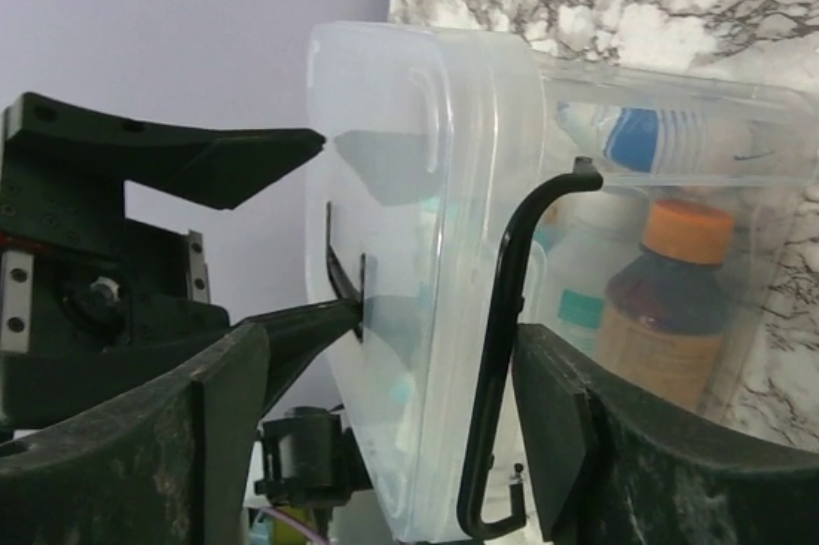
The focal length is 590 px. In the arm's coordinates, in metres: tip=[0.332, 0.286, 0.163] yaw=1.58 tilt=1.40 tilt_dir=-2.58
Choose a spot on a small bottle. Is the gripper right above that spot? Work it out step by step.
Small bottle: pixel (666, 317)
Going straight down, the gripper lands at: (805, 326)
Gap right in the picture ≈ -0.019 m
Gap up in the picture ≈ 0.004 m
Picture right, in the arm's axes = (cos(yaw), sin(yaw)) = (cos(1.58), sin(1.58)) = (-0.009, 1.000)
Picture up, in the arm's axes = (-sin(yaw), cos(yaw)) = (-1.000, -0.009)
Move = gap right * picture right + gap up * picture up = -0.019 * (-0.009, 1.000) + 0.004 * (-1.000, -0.009) = (-0.004, -0.019) m
New position = tip + move = (0.332, 0.286) + (-0.004, -0.019) = (0.328, 0.267) m
Distance to move = sqrt((-0.004)^2 + (-0.019)^2) = 0.019 m
Lined up (within 0.02 m)? 0.019 < 0.02, so yes
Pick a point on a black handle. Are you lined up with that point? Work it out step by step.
Black handle: pixel (500, 305)
Going straight down, the gripper lands at: (805, 326)
Gap right in the picture ≈ 0.021 m, after correcting for the viewing angle (in raw pixels, the point is left of the landing spot)
Gap up in the picture ≈ 0.006 m
Picture right, in the arm's axes = (cos(yaw), sin(yaw)) = (cos(1.58), sin(1.58)) = (-0.009, 1.000)
Picture up, in the arm's axes = (-sin(yaw), cos(yaw)) = (-1.000, -0.009)
Move = gap right * picture right + gap up * picture up = 0.021 * (-0.009, 1.000) + 0.006 * (-1.000, -0.009) = (-0.006, 0.021) m
New position = tip + move = (0.332, 0.286) + (-0.006, 0.021) = (0.326, 0.307) m
Distance to move = sqrt((-0.006)^2 + 0.021^2) = 0.022 m
Lined up (within 0.02 m)? 0.022 >= 0.02, so no
